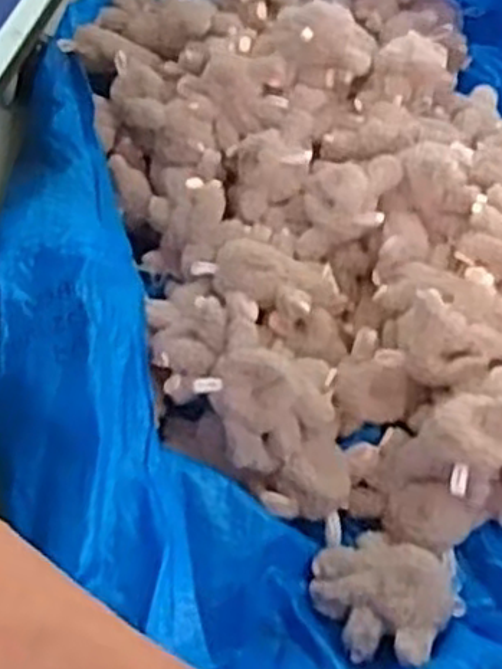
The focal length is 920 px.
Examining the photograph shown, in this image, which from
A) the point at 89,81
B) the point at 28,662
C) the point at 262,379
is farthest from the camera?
the point at 89,81

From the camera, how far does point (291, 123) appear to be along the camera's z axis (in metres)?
1.072

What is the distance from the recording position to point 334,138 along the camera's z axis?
108.6cm

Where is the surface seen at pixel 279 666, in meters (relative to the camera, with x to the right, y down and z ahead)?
(0.022, 0.290, 0.910)

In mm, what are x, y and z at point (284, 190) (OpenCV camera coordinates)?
(39, -167, 1065)

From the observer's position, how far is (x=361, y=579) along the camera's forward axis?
3.015 feet

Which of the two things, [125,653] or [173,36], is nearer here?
[125,653]

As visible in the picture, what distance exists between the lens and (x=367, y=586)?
0.911 m

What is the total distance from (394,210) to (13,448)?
1.592ft

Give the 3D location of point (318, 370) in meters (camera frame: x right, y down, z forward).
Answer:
(0.068, 0.033, 0.989)

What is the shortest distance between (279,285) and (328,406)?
0.132 metres

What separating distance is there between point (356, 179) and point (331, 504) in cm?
34.6

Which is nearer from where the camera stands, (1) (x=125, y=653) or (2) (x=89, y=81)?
(1) (x=125, y=653)

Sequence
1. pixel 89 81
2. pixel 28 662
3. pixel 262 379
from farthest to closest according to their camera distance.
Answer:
pixel 89 81 → pixel 262 379 → pixel 28 662

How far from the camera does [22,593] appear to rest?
345mm

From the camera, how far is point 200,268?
3.404 feet

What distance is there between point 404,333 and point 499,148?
24.6 cm

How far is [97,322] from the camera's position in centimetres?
93.8

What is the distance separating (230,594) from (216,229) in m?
0.375

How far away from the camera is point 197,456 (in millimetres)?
990

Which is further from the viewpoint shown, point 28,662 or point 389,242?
point 389,242

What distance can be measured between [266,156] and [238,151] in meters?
0.050

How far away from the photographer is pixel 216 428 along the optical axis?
0.985 m
